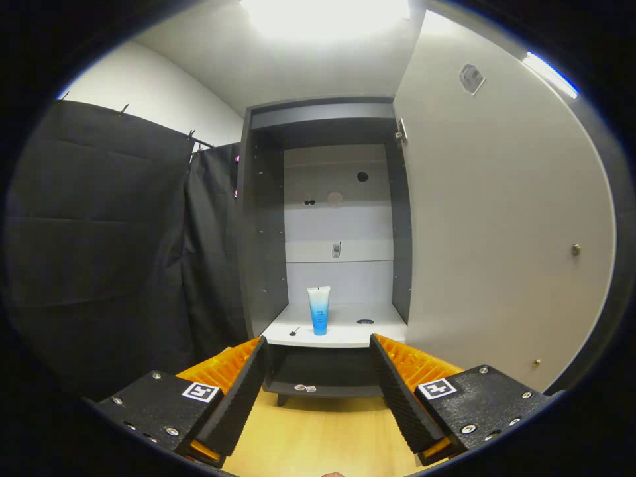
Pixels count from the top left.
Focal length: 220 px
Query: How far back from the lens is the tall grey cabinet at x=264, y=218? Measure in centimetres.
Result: Around 54.1 centimetres
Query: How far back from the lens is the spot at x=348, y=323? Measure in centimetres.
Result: Around 51.9 centimetres
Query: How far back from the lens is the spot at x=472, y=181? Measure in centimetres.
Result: Around 19.6 centimetres
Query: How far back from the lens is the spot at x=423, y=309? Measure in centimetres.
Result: Around 33.0 centimetres
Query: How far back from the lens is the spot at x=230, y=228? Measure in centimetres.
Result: Around 110.1 centimetres
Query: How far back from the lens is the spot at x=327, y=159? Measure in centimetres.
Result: Around 71.3 centimetres
